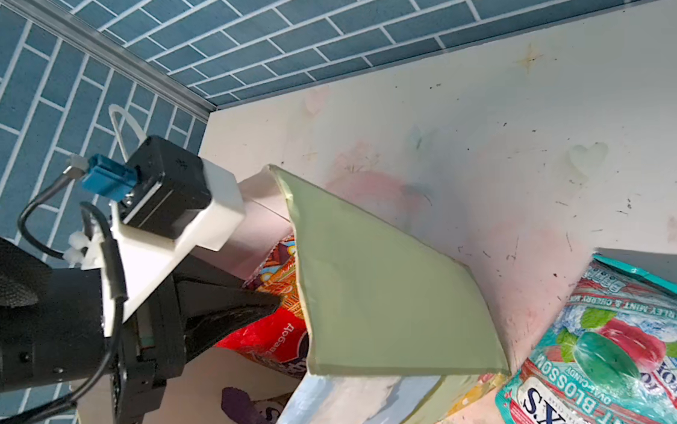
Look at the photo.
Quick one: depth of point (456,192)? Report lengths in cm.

45.3

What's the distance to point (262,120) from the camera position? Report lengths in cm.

76.0

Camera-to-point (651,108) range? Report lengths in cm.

34.9

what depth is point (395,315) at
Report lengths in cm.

21.5

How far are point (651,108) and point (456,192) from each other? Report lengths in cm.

19.5

